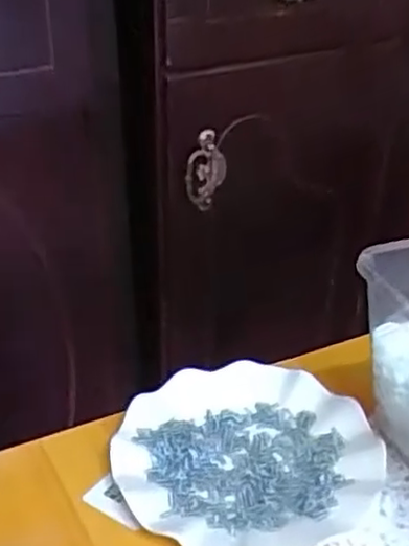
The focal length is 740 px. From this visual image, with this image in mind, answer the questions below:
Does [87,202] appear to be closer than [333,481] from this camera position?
No

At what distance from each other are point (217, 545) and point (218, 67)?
512mm

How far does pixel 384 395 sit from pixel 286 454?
0.082 m

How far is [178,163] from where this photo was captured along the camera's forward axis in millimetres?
841

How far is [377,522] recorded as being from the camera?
1.542 ft

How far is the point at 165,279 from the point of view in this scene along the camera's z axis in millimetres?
953

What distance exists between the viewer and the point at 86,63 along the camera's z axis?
737 millimetres

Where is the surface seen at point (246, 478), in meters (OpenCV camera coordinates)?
(0.029, 0.143, 0.501)

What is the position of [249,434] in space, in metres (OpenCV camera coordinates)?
(0.034, 0.121, 0.545)

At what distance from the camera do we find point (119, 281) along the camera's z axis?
93.1cm

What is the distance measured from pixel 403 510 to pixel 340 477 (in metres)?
0.046

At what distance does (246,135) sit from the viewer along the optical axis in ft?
2.737

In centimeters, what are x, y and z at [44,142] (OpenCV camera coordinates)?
(-16.2, -13.0, 75.9)

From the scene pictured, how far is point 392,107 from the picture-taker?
87.4cm

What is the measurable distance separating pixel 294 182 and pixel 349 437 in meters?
0.442

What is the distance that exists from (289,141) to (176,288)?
0.240m

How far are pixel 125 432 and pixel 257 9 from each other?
47.4 centimetres

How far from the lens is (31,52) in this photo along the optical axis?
713 mm

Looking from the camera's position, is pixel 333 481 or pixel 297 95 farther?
pixel 297 95

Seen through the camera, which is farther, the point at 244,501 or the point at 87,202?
the point at 87,202

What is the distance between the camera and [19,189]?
2.559ft
